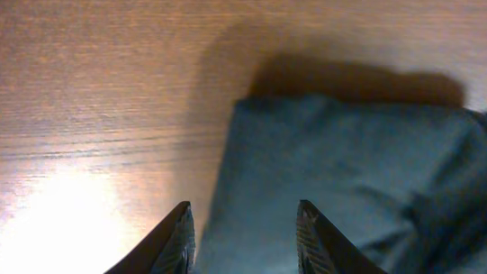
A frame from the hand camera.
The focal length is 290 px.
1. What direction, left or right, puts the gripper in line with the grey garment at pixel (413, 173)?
Relative to my fingers, the grey garment at pixel (413, 173) is on my right.
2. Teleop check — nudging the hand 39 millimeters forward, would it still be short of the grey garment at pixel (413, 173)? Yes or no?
yes
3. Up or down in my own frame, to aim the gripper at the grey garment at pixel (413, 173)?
To aim directly at the grey garment at pixel (413, 173), the end effector must shift, in its own frame, down.
